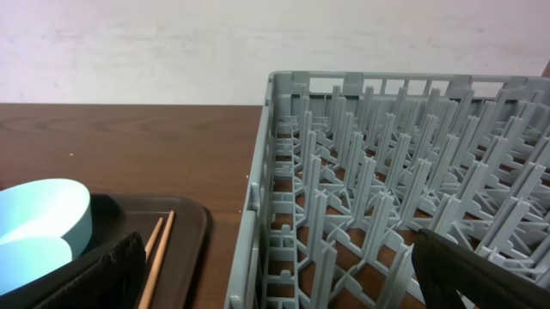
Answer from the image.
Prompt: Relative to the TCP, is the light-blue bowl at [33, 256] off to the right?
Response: no

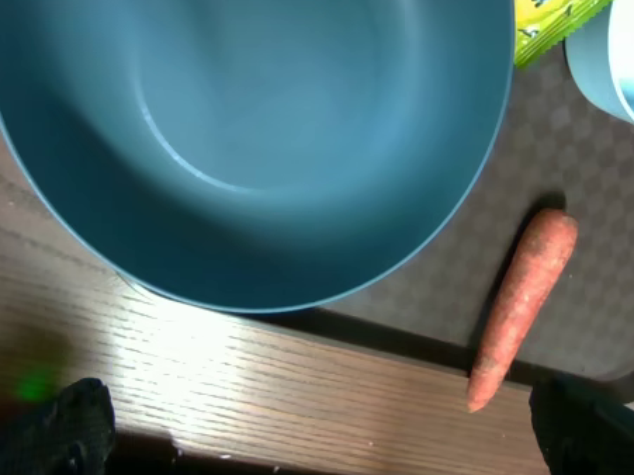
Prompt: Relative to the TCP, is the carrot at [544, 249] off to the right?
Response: yes

